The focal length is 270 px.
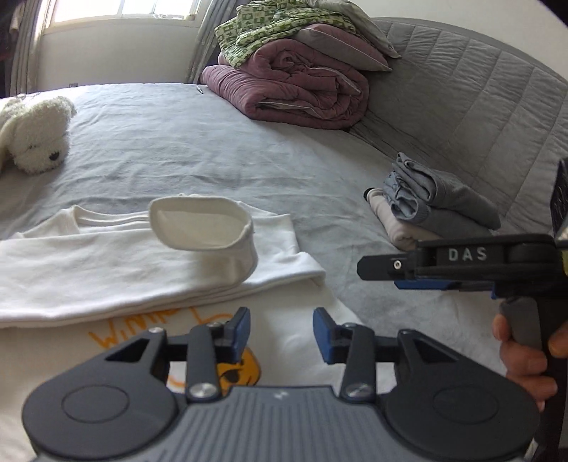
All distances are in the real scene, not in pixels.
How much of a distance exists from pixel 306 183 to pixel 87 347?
0.412 meters

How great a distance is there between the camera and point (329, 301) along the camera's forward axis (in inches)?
9.98

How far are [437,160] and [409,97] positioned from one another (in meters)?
0.282

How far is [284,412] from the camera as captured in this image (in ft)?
0.175

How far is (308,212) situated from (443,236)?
22.3cm

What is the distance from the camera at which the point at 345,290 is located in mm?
280

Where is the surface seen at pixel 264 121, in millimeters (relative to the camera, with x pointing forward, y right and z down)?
(765, -49, -403)

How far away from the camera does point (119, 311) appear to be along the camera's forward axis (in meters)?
0.167

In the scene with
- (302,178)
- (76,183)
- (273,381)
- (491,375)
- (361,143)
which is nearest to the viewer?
(491,375)

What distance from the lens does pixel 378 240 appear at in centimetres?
38.3

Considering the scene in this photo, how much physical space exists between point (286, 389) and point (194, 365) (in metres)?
0.029

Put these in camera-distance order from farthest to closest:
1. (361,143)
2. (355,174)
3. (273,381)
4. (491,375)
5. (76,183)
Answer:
(361,143) → (355,174) → (76,183) → (273,381) → (491,375)

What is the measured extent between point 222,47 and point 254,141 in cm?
63.1

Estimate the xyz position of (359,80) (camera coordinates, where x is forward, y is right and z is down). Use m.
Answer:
(0.834, 0.301, -0.651)

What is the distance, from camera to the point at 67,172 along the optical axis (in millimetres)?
302

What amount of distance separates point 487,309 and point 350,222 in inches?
10.99

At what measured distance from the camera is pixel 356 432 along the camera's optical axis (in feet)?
0.150

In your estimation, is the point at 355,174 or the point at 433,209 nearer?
the point at 433,209

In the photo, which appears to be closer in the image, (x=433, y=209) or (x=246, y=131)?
(x=433, y=209)

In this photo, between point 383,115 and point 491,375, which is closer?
point 491,375

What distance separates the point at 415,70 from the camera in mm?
750

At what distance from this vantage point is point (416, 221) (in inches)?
13.61

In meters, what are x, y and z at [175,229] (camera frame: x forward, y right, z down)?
(0.154, -0.064, -0.013)
